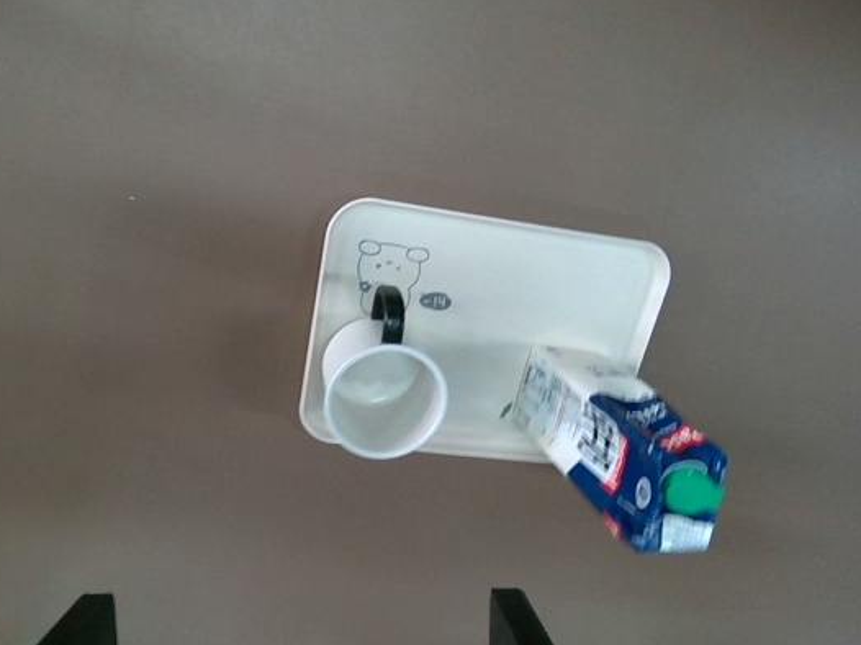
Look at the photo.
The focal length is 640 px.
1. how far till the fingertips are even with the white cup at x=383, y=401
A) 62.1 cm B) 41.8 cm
B)
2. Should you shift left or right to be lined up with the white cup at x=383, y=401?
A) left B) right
B)
